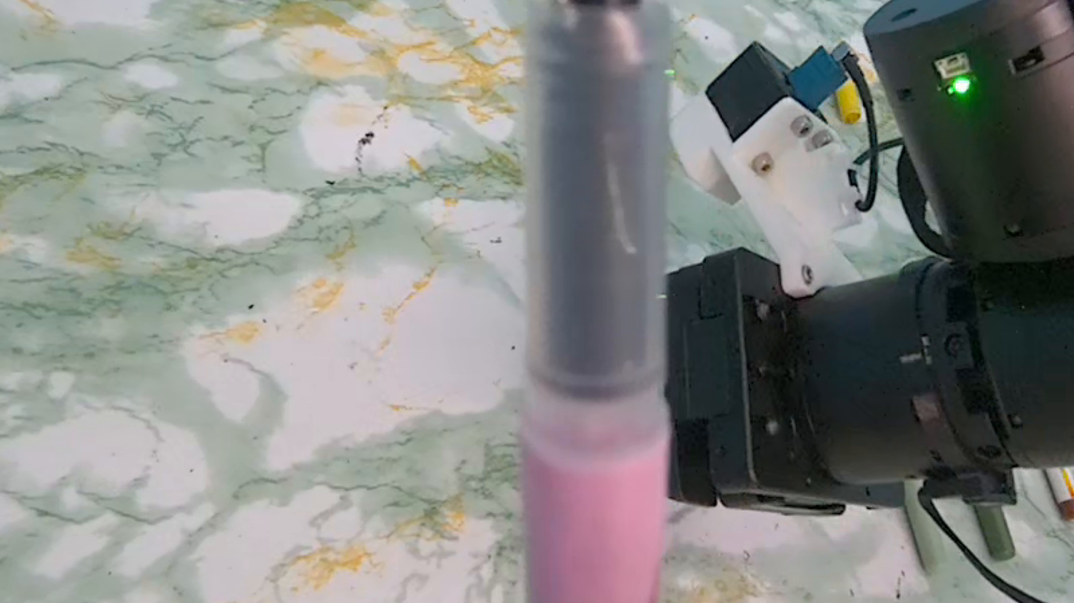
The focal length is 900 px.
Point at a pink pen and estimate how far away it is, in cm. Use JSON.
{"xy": [594, 438], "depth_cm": 6.8}
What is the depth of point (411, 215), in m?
0.372
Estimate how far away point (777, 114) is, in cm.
30.3
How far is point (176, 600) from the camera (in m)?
0.272
